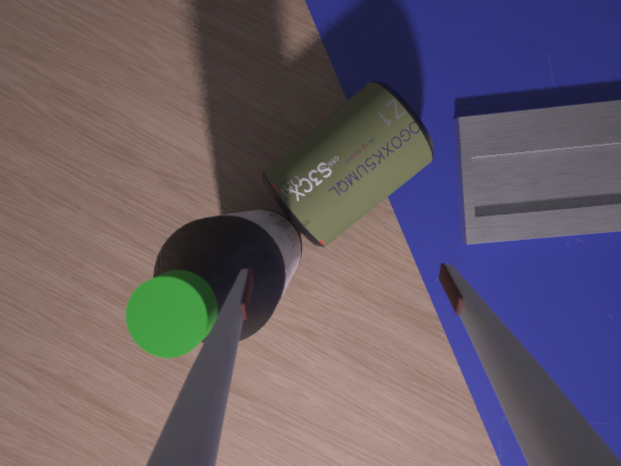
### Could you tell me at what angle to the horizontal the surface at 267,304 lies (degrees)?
64

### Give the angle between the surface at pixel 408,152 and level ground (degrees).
34

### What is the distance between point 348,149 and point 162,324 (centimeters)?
17.0

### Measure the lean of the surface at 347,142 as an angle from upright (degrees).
73

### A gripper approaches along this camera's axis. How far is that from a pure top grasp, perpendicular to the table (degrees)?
6

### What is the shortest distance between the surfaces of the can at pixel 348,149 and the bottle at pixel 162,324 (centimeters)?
0.8

